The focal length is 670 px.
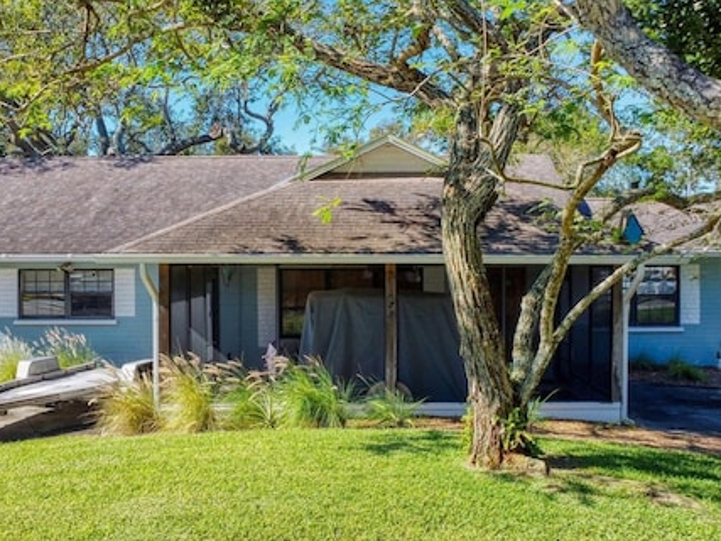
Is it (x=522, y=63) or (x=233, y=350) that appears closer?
(x=522, y=63)

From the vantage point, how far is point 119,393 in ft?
32.8

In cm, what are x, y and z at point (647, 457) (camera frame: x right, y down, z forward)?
(346, 226, 825)

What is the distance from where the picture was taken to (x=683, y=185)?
9.11 metres

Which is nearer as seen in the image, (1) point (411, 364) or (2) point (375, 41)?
(2) point (375, 41)

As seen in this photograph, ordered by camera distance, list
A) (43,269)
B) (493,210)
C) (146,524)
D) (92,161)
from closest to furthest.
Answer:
(146,524) → (493,210) → (43,269) → (92,161)

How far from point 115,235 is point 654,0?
11.6 metres

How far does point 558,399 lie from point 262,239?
5.47 m

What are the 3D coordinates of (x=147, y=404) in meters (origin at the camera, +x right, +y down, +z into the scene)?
(-3.25, 2.05, 10.03)

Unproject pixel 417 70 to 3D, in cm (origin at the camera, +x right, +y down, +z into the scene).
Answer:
(70, -246, 820)

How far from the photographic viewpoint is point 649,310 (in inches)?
613

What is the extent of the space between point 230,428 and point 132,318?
587 centimetres

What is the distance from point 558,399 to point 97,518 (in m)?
7.62

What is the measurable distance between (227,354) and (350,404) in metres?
3.76

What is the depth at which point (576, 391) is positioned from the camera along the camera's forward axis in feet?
38.6

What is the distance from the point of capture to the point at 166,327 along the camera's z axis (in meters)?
10.7

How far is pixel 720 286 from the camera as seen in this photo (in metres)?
15.4

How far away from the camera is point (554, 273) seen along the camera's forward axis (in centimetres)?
736

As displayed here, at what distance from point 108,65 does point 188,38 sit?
1.55 m

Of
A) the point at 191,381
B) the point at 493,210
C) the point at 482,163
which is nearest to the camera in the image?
the point at 482,163

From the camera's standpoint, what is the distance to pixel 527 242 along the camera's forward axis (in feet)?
33.6

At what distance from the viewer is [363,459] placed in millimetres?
7722
